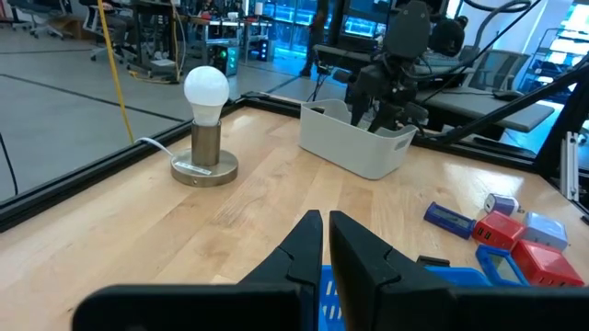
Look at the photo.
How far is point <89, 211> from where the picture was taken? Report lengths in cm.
33.3 centimeters

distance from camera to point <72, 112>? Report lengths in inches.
106.9 inches

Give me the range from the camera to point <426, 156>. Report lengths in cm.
67.5 centimeters

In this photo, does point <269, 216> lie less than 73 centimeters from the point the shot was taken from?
yes

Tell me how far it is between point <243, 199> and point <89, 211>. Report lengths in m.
0.176 meters

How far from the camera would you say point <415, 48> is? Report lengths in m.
0.422 meters

